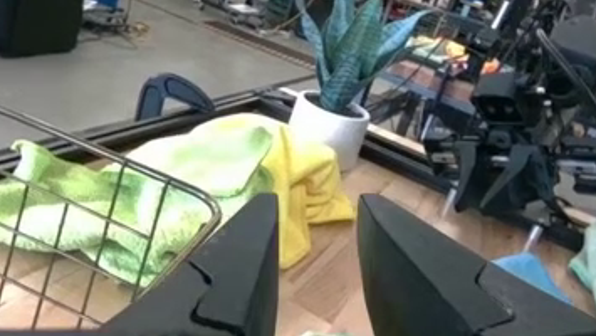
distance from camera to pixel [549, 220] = 65.8 cm
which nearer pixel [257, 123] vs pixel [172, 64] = pixel [257, 123]
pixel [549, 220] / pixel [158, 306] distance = 67.4 cm
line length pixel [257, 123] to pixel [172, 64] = 347.1 cm
